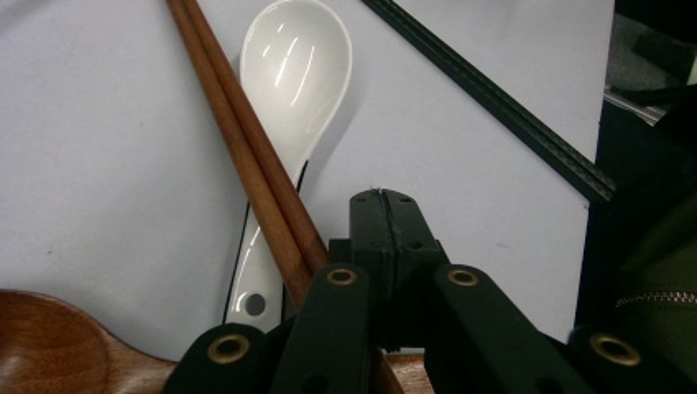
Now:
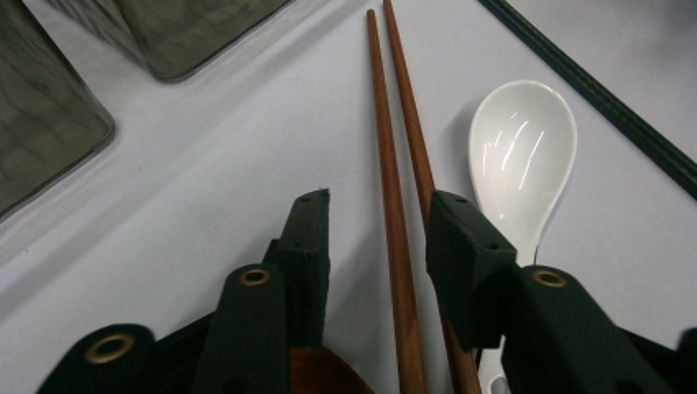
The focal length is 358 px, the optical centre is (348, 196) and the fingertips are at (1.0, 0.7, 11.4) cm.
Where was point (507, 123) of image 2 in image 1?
[280, 39]
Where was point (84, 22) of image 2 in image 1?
out of view
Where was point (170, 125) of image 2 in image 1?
out of view
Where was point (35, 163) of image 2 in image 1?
out of view
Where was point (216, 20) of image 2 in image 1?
out of view
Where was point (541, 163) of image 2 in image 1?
[315, 80]
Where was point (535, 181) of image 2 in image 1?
[308, 99]
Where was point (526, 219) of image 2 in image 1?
[299, 133]
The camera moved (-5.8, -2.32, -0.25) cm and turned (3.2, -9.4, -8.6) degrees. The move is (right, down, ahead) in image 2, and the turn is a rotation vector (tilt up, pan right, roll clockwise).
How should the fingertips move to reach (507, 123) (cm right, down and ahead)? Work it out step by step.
Same point in image 1: (280, 39)
Lens distortion: small
Corrected for the turn = (280, 39) rotated by (-3.2, 9.4, 8.6) degrees = (362, 60)
Parallax in x = 362 − 507 = -145 px
Pixels from centre = 362 − 348 = 14 px
Depth = (focal length × move right − pixels from centre × move ahead) ÷ parallax = (358 × (-5.8) − 14 × (-0.25)) ÷ (-145) = (-2076.4 − (-3.5)) ÷ (-145) = -2072.9 ÷ (-145) = 14.3 cm
Right of the camera = (x − centre x) × depth ÷ focal length = (507 − 348) × 14.3 ÷ 358 = 6.4 cm
Down from the camera = (y − centre y) × depth ÷ focal length = (123 − 196) × 14.3 ÷ 358 = -2.9 cm
From the fingertips = (right, down, depth) − fingertips = (6.4, -2.9, 14.3) − (1.0, 0.7, 11.4) = (5.4, -3.6, 2.9) cm
Between the fingers? no
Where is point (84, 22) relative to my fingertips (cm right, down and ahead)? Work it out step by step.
Same point in image 1: out of view, so can't triangulate
Depth ≈ 16.3 cm
Right of the camera ≈ -12.2 cm
Down from the camera ≈ -8.1 cm
From the fingertips = (right, down, depth) − fingertips = (-12.2, -8.1, 16.3) − (1.0, 0.7, 11.4) = (-13.2, -8.8, 4.9) cm
Between the fingers? no
